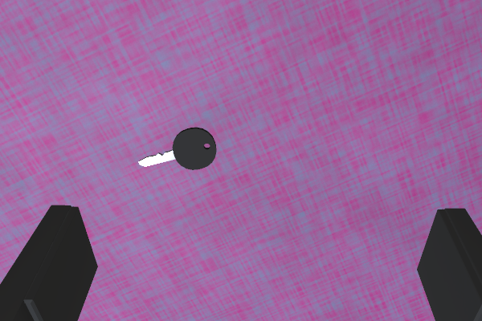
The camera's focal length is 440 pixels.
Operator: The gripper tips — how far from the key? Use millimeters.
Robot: 173 millimeters
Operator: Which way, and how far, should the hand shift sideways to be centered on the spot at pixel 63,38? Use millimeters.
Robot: 114 millimeters to the left
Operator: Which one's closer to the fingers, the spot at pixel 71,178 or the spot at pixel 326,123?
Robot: the spot at pixel 326,123
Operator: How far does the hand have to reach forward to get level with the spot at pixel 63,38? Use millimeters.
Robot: 167 millimeters
